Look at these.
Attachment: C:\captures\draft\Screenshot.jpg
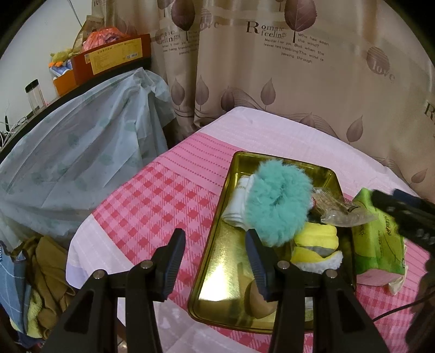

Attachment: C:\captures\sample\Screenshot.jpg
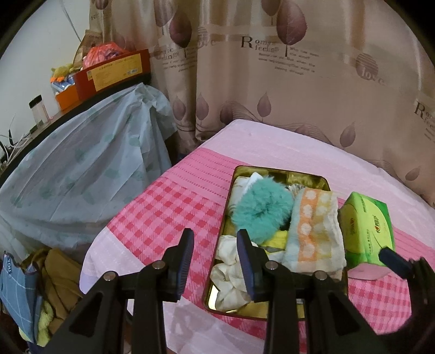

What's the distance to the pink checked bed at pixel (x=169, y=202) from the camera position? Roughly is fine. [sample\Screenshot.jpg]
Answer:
306 mm.
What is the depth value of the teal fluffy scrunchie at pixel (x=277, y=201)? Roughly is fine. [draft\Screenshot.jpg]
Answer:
153 mm.
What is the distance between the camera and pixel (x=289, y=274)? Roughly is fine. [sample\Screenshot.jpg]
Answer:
67 mm.
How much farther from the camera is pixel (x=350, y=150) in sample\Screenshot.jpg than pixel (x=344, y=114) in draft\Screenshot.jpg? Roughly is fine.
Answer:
64 mm.
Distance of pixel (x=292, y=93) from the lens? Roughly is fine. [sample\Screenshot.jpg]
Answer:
388 mm.
